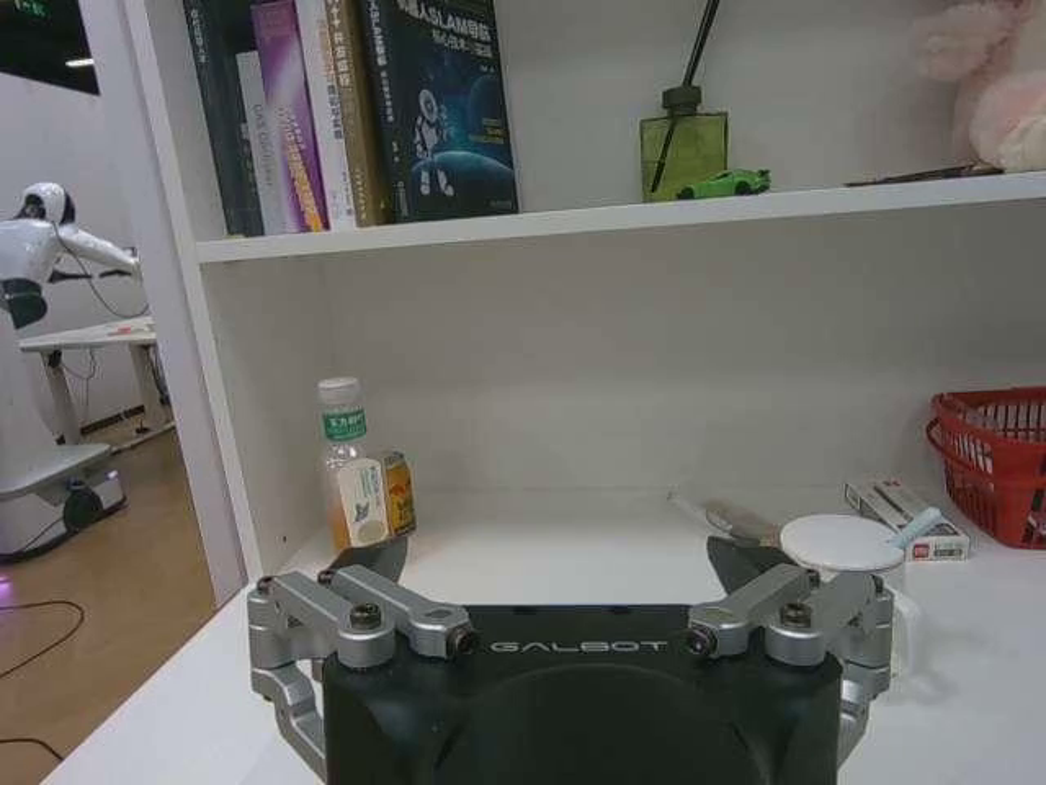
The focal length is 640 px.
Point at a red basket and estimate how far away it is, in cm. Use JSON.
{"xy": [989, 434], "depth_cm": 57.9}
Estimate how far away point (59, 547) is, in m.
2.491
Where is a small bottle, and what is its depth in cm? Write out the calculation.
Location: (353, 483)
Opposite edges: (325, 466), (375, 460)
Size in the image = √((375 - 325)² + (466 - 460)²) = 50 px
Real size ≈ 4.8 cm
Distance from the camera = focal length · real size / size in the image = 640 · 4.8 / 50 = 61.4 cm
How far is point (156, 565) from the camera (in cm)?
229.2
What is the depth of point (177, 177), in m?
0.542
